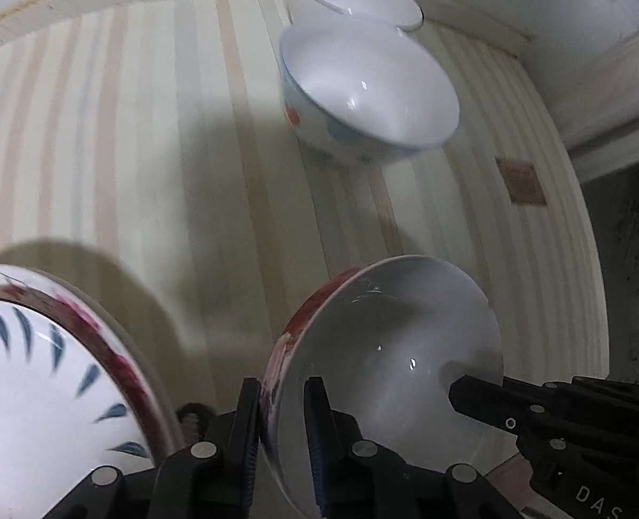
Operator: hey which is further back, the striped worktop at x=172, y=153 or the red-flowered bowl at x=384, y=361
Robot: the striped worktop
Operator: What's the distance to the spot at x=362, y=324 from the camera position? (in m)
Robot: roughly 0.13 meters
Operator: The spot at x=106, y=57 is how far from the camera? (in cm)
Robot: roughly 18 centimeters
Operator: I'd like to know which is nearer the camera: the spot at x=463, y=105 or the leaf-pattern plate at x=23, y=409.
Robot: the leaf-pattern plate at x=23, y=409
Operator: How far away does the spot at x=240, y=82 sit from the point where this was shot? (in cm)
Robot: roughly 20 centimeters
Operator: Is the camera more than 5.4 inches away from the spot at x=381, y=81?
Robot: yes
